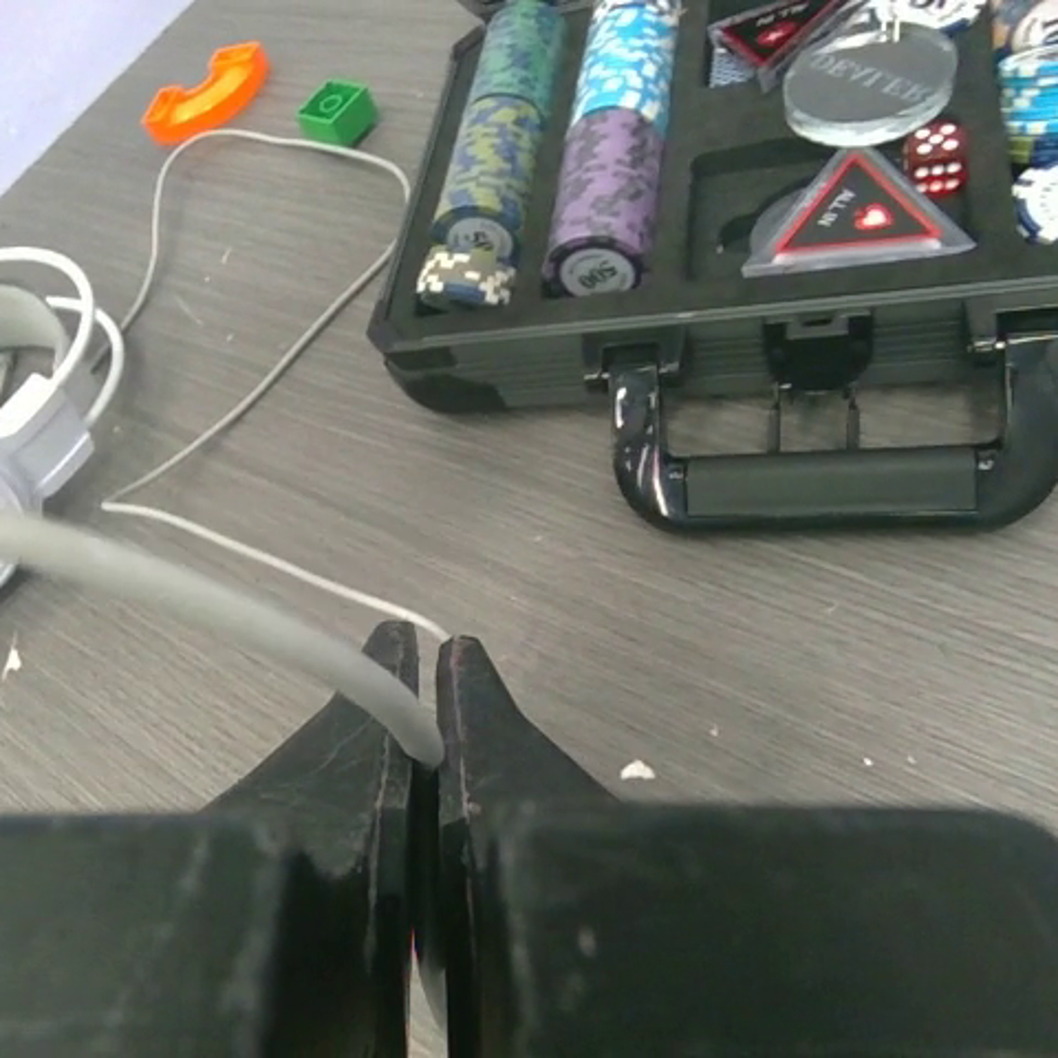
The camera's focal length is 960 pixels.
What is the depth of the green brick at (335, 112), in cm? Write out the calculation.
Physical size ≈ 4.2 cm
Endpoints: (303, 108), (375, 118)
Size in the image = √((375 − 303)² + (118 − 108)²) = 73 px
Distance = focal length × physical size ÷ size in the image = 960 × 4.2 ÷ 73 = 55.2 cm
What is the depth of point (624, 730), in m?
0.309
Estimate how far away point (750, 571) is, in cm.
32.2
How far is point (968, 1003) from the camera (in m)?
0.030
